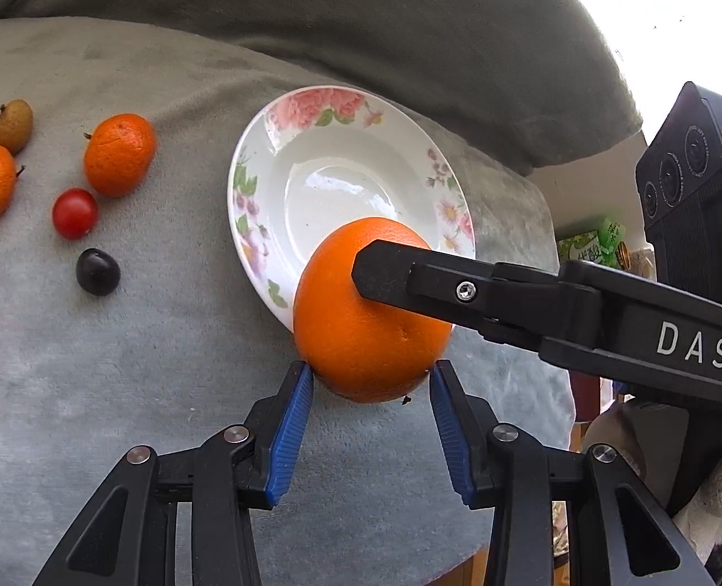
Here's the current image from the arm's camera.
Please tell me whether the point at 322,427 or the point at 559,310 is farther from the camera. Answer in JSON.

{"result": "point at 322,427"}

Please tell me whether the point at 147,375 or the point at 511,32 is farther from the camera. Answer in JSON.

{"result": "point at 511,32"}

Please tell me whether the point at 165,115 or the point at 513,363 is farther from the camera. Answer in JSON.

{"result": "point at 513,363"}

If you measured straight from the point at 559,310 to the point at 511,32 with a ruler, what would you get in millimetres? Answer in JSON.

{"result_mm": 269}

depth of the point at 313,2
Use millimetres. Answer in JSON.

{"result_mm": 176}

I'd like to know the distance between the point at 165,115 and the point at 147,375. Use millimetres. Answer in JSON.

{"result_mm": 142}

If you stretched a string from the point at 322,427 straight to the point at 513,363, how long would it be in millimetres? Answer in JSON.

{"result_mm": 205}

